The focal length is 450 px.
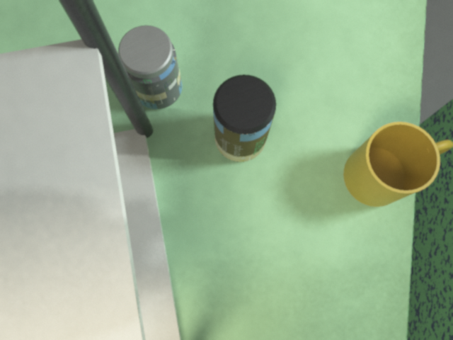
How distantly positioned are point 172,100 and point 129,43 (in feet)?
0.33

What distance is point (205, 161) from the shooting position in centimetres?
57.6

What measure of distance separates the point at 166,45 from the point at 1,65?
0.19 meters

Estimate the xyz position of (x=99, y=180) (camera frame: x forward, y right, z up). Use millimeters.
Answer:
(330, -93, -8)

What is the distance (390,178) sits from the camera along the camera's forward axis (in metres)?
0.57

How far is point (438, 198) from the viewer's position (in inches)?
39.62

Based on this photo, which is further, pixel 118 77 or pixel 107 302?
pixel 118 77

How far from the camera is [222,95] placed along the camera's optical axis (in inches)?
18.37

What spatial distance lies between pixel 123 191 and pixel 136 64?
0.516ft

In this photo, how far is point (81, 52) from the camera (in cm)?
35.4

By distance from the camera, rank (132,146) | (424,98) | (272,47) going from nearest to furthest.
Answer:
1. (132,146)
2. (272,47)
3. (424,98)

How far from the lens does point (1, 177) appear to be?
0.33 meters

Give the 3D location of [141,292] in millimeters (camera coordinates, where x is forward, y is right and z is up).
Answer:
(527, -99, -143)

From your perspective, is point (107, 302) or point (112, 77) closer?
point (107, 302)

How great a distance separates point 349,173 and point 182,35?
289 mm

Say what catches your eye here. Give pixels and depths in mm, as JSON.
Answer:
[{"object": "mug", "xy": [393, 164], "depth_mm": 573}, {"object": "can", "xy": [243, 116], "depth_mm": 462}]

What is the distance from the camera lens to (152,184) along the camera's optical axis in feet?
1.82

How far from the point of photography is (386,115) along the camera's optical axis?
1.944 feet
